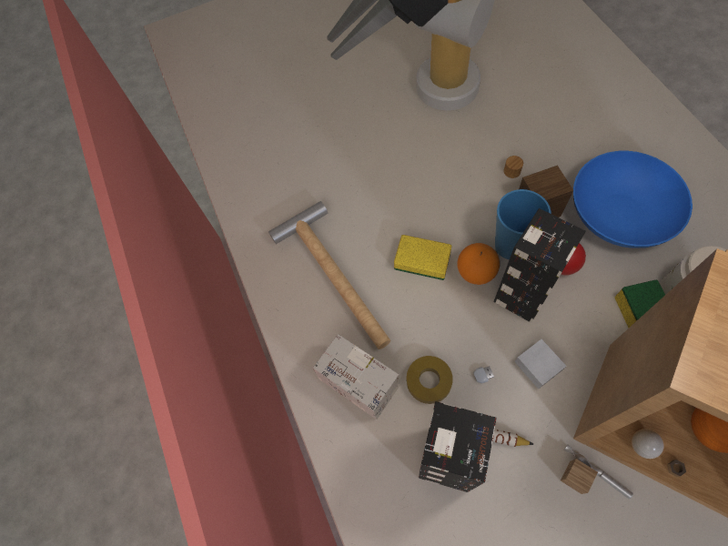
direct distance the sponge @ 422,257–the plug @ 483,374: 217mm
range delta the plug @ 483,374 minus the point at 459,454: 229mm
far object the point at 489,311 vs the box @ 537,264: The point at 489,311
